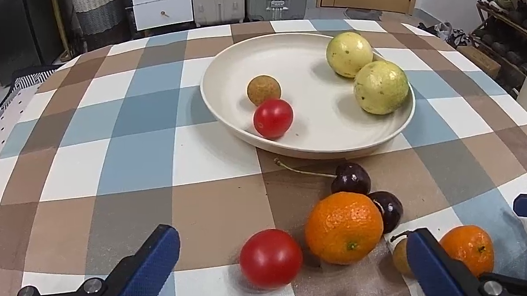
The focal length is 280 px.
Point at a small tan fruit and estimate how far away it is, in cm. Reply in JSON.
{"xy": [263, 87], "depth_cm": 26.3}
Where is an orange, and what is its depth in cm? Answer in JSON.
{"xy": [345, 226], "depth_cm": 15.3}
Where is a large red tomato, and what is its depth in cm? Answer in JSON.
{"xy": [270, 258], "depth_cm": 14.6}
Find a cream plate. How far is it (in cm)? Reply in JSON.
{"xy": [330, 127], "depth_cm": 26.9}
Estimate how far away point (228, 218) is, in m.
0.20
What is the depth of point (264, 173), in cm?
23.0
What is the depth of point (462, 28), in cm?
204.7
